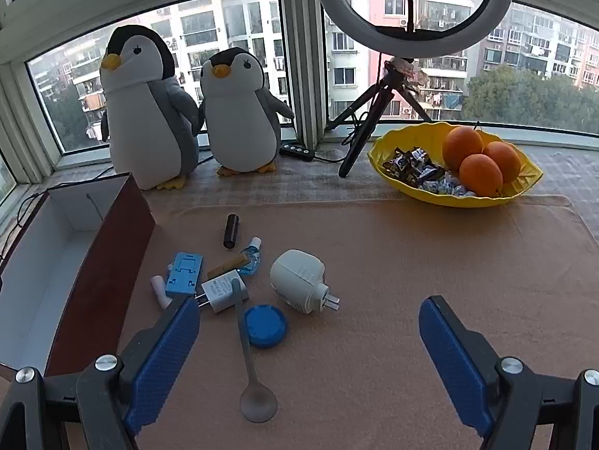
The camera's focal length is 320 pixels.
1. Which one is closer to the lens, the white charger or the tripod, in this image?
white charger
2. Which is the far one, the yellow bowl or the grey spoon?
yellow bowl
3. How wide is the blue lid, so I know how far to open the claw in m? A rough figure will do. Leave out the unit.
0.04
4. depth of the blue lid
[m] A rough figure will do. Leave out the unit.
0.32
